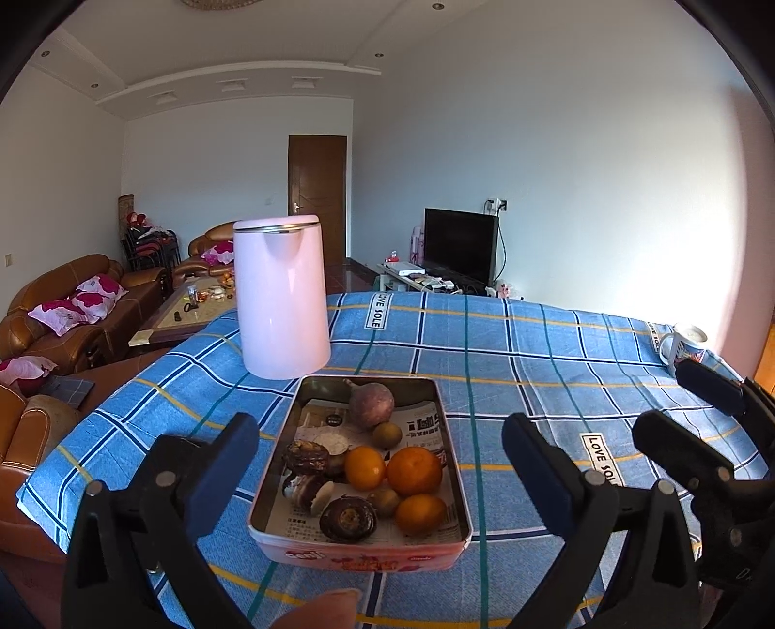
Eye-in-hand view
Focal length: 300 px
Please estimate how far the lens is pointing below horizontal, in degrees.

Approx. 22°.

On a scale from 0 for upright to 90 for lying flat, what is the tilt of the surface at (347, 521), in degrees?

Approx. 65°.

